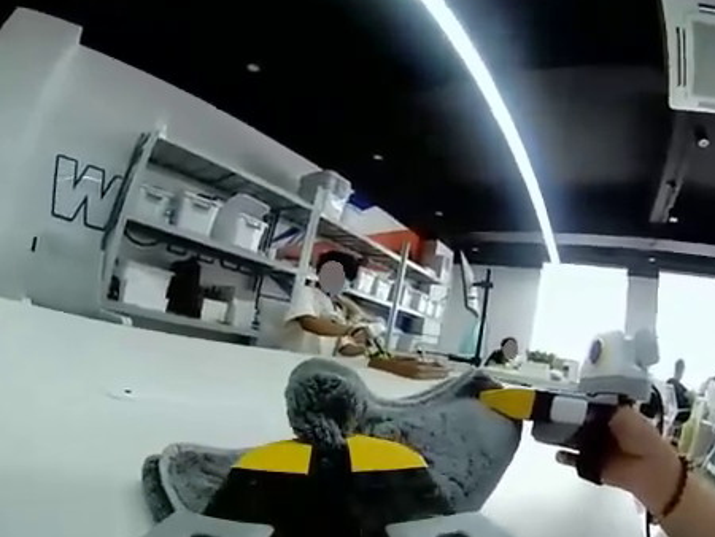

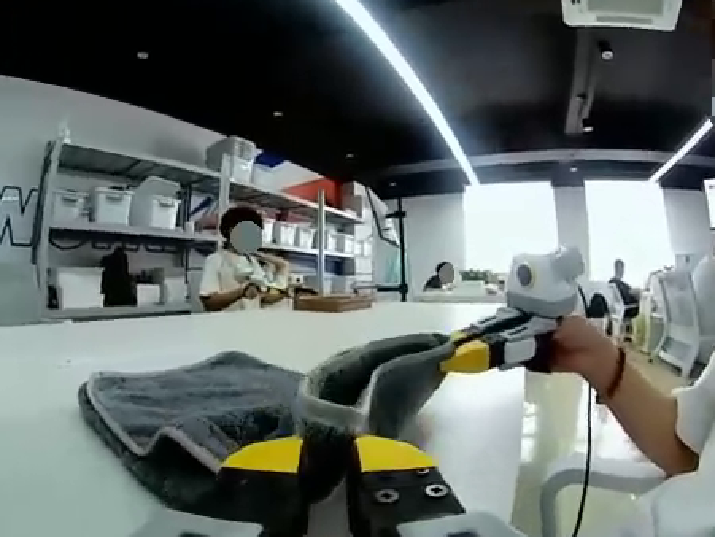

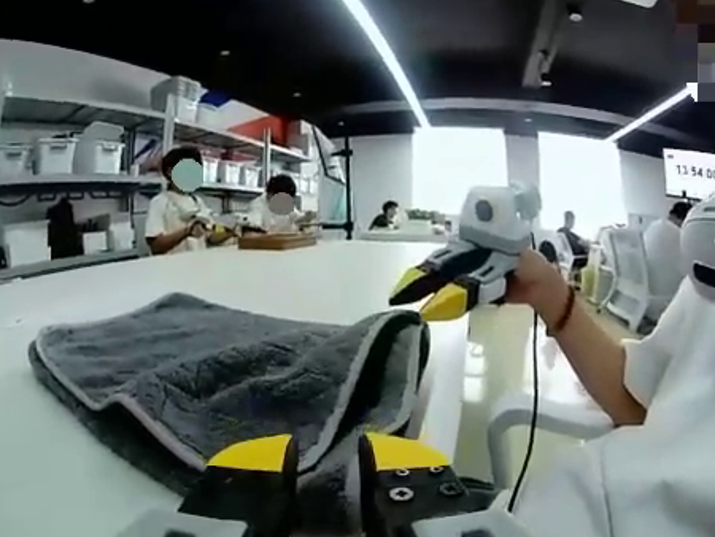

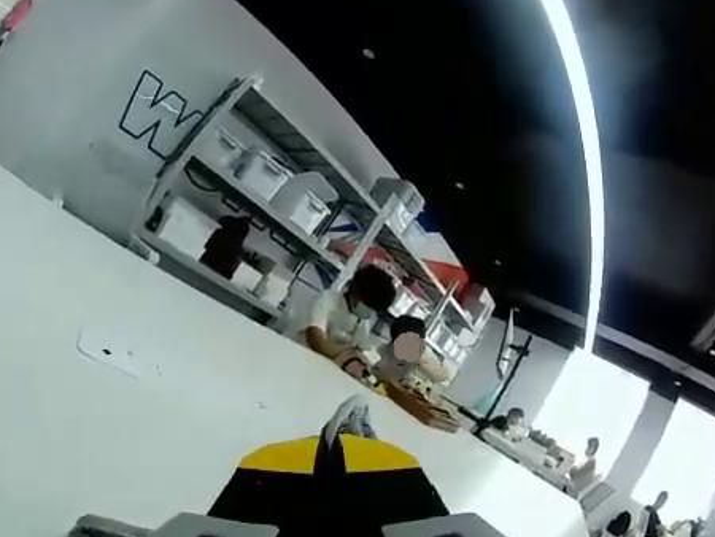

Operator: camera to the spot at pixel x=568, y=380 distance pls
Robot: Approximately 4.70 m.
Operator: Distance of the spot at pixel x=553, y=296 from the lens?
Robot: Approximately 4.28 m.
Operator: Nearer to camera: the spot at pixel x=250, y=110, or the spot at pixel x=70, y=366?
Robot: The spot at pixel x=70, y=366.
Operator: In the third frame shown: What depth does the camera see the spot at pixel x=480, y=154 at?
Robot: Approximately 5.56 m.
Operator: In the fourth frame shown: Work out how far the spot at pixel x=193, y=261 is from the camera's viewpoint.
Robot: Approximately 1.87 m.
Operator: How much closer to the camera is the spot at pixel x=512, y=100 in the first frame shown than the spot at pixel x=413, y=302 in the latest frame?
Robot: 1.05 m.
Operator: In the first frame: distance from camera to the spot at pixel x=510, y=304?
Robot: Approximately 5.64 m.
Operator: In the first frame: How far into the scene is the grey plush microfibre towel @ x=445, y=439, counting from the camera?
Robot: Approximately 0.21 m.
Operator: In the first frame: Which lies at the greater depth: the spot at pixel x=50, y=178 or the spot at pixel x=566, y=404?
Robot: The spot at pixel x=50, y=178.
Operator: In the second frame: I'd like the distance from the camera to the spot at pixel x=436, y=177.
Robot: Approximately 5.97 m.
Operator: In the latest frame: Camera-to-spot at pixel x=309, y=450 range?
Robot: Approximately 0.09 m.
